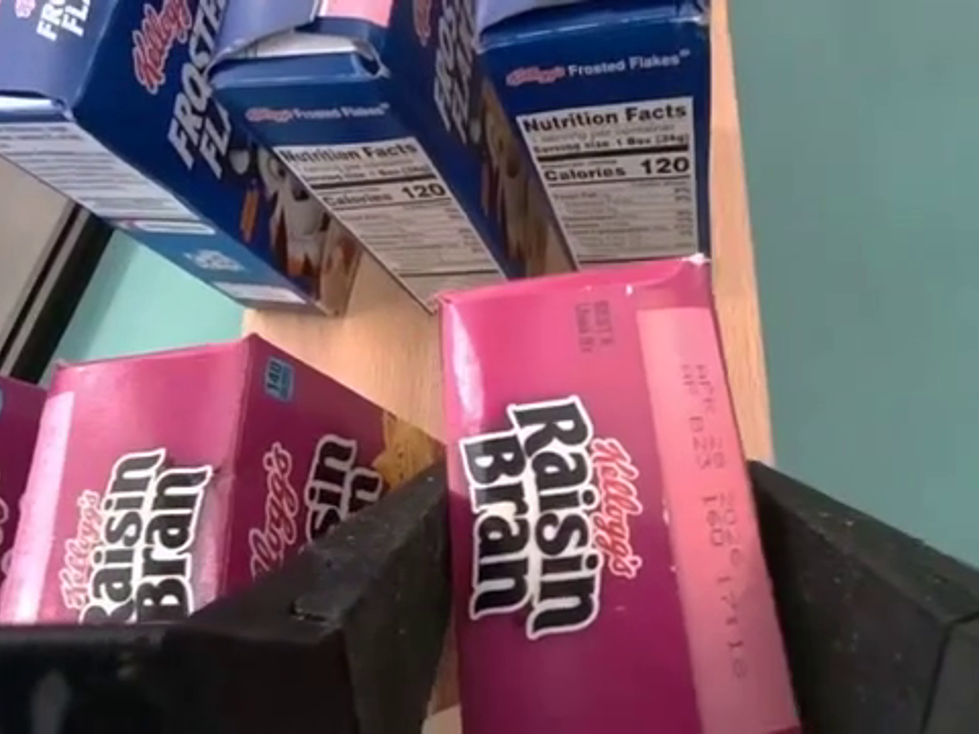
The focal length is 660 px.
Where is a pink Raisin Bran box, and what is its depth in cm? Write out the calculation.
Pixel: (621, 639)
Opposite edges: (452, 526), (748, 493)
Apparent size = sqrt((748 - 452)**2 + (526 - 493)**2) = 298 px
Physical size ~ 4.0 cm
Distance from the camera = focal length * physical size / apparent size = 660 * 4.0 / 298 = 8.9 cm
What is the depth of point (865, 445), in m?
0.24
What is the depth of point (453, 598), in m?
0.09
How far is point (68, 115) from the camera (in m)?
0.14
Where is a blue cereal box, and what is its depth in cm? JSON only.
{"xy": [594, 62], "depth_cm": 12.3}
